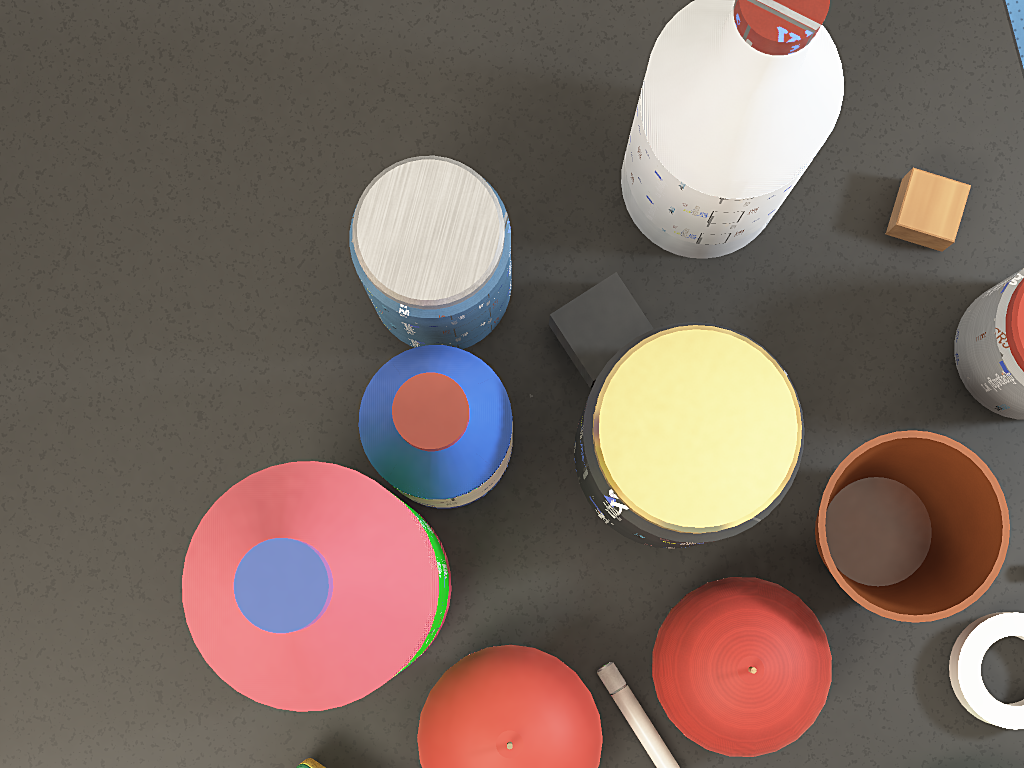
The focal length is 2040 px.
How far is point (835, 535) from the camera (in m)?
0.948
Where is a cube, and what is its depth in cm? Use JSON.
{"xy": [598, 325], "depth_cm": 92.5}
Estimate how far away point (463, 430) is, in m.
0.792
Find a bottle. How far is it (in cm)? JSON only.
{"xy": [437, 426], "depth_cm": 79.1}
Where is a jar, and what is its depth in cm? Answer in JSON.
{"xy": [688, 436], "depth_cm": 80.6}
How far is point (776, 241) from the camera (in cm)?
96.6
